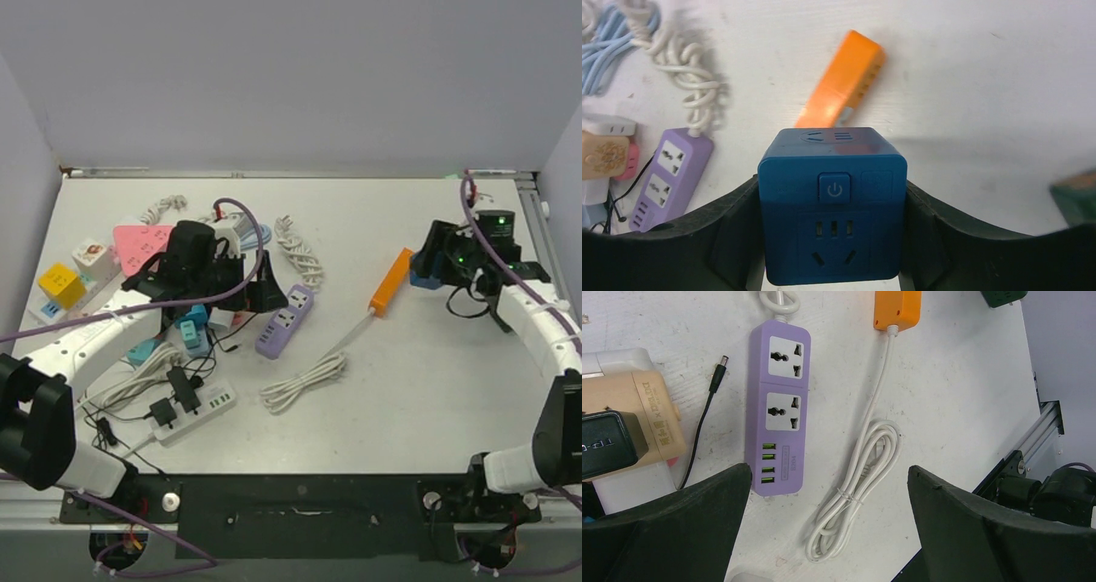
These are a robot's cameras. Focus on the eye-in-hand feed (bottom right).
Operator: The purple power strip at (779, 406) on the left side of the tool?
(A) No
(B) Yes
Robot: (B)
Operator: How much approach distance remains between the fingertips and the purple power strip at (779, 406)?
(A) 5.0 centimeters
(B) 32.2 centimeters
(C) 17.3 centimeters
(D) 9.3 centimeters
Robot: (D)
